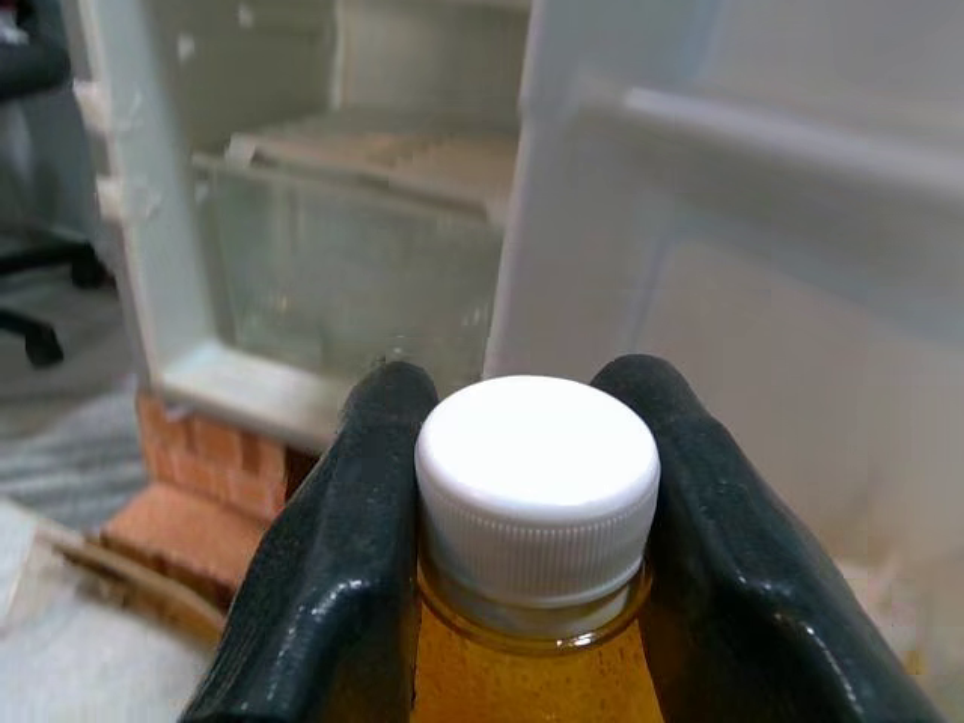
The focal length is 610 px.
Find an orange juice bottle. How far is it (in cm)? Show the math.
Location: (536, 467)
Endpoints: (420, 549), (643, 549)
Span in the image = 643 − 420 = 223 px
Physical span ≈ 2.4 cm
Distance from the camera = focal length × physical span / span in the image = 610 × 2.4 / 223 = 6.6 cm
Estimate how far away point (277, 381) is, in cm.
66.5
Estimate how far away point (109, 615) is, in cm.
66.9
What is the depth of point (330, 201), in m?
0.57
